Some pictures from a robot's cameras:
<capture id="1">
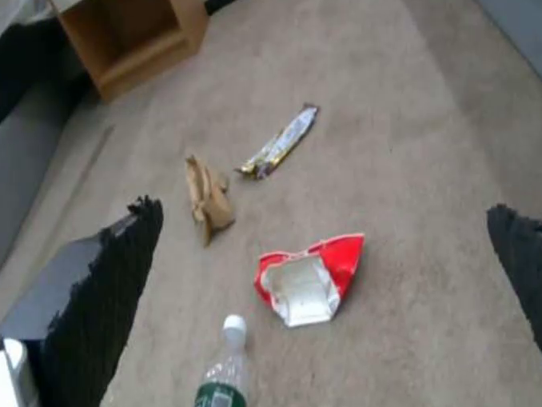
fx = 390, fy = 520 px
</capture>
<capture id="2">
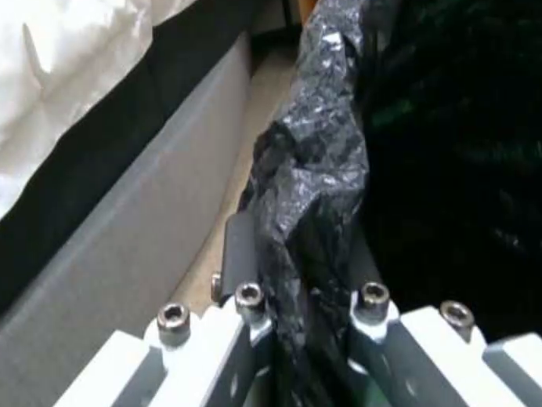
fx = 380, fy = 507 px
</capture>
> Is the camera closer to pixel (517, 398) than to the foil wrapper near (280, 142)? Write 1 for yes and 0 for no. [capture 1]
1
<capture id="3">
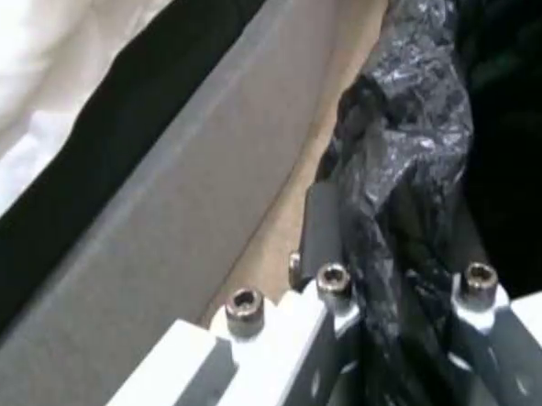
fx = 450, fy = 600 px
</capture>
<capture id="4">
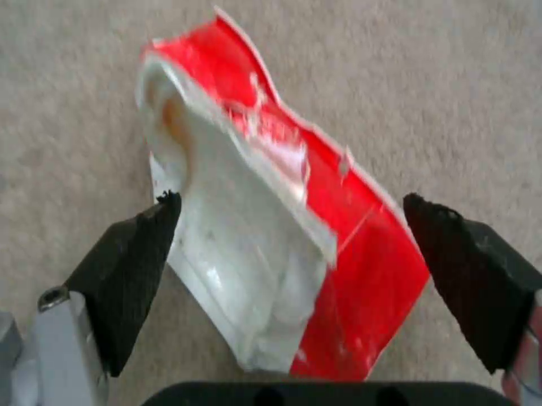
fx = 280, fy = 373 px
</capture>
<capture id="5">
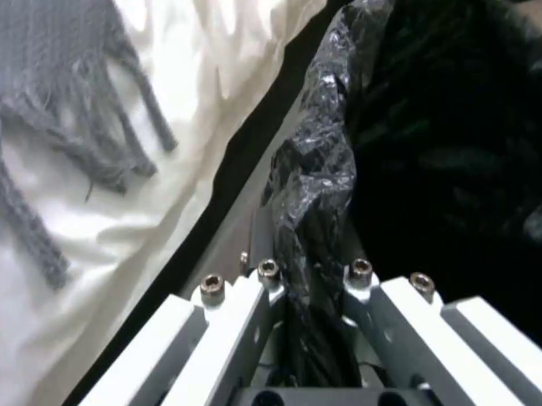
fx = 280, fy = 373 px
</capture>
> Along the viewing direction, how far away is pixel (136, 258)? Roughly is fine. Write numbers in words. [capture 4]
nine centimetres
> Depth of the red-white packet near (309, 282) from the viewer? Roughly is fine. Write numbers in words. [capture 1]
fifty centimetres
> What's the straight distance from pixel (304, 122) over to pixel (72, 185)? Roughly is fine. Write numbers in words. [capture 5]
twenty-one centimetres
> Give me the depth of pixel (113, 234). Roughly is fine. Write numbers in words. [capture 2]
fifty-two centimetres
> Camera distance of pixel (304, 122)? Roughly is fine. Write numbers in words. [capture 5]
eleven centimetres
